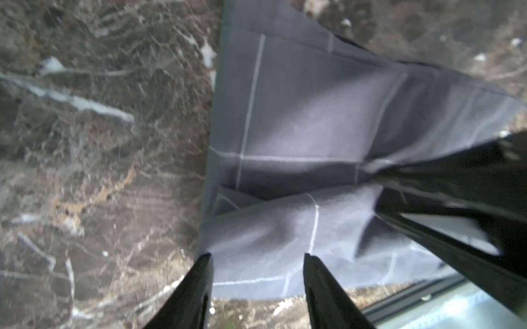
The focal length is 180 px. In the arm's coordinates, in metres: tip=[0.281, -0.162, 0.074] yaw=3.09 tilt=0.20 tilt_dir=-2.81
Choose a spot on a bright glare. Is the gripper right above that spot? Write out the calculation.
Bright glare: at (454, 307)
Spot straight below the gripper: (246, 199)
Offset right in the picture: about 0.328 m
Offset up in the picture: about -0.236 m
Picture right, in the arm's axes = (cos(yaw), sin(yaw)) = (cos(3.09), sin(3.09)) = (-0.999, 0.052)
Picture up, in the arm's axes = (-sin(yaw), cos(yaw)) = (-0.052, -0.999)
Move = offset right * picture right + offset up * picture up = 0.328 * (-0.999, 0.052) + (-0.236) * (-0.052, -0.999) = (-0.315, 0.253) m
Target = tip + move = (0.281, -0.162) + (-0.315, 0.253) = (-0.034, 0.091) m
Length of the move = sqrt((-0.315)^2 + 0.253^2) = 0.404 m
Lined up (within 0.02 m)? 0.404 >= 0.02, so no
